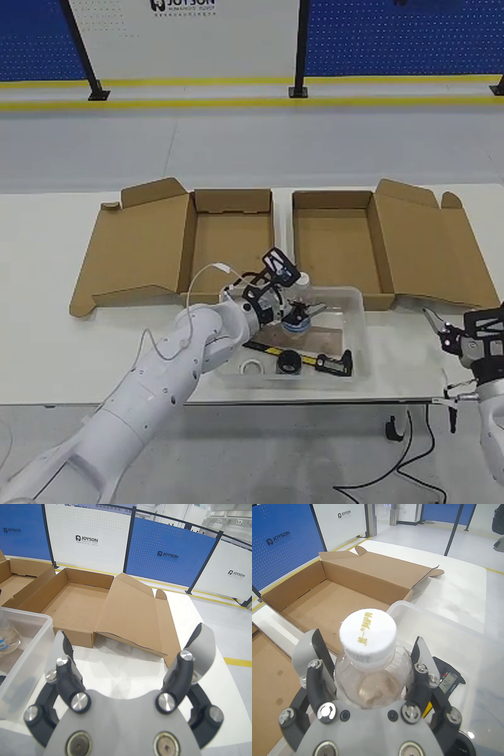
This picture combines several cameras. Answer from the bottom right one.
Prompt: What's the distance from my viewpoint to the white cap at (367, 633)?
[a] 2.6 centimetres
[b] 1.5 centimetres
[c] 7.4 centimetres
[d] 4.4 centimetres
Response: c

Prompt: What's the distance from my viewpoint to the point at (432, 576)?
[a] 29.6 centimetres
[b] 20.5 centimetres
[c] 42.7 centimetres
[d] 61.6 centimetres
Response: c

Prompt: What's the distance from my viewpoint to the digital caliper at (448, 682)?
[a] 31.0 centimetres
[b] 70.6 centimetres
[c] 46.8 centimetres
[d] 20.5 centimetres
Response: d

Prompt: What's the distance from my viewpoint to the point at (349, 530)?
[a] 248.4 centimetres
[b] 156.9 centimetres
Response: a

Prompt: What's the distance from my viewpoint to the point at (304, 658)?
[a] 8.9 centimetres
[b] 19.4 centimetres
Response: a

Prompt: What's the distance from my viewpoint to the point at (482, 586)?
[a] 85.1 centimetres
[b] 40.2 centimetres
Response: b

